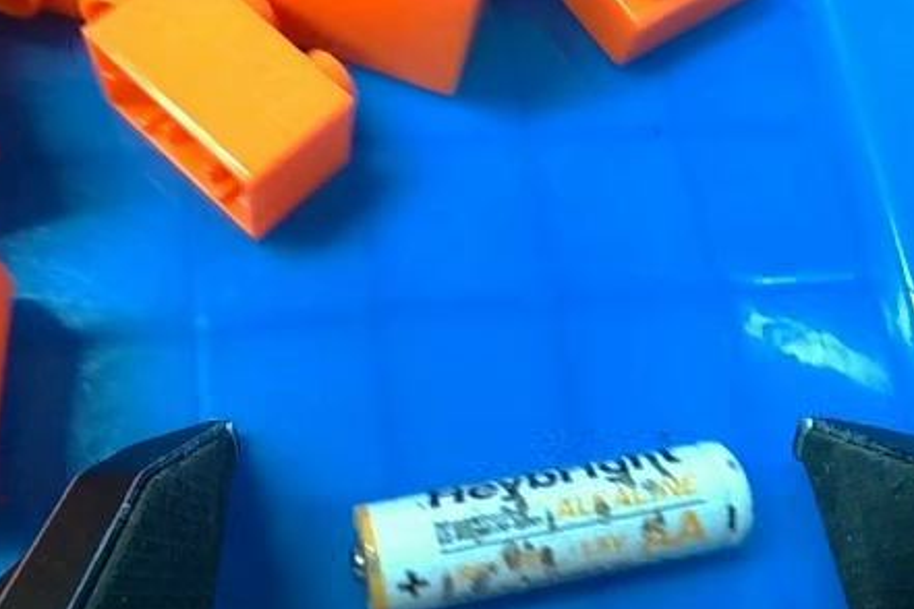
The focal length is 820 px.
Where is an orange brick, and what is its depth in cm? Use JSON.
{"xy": [253, 114], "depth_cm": 10.1}
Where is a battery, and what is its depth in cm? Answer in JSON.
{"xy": [436, 549], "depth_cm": 9.2}
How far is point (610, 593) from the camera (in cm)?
10.3
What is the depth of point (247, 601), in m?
0.10
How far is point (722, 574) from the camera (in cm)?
10.5
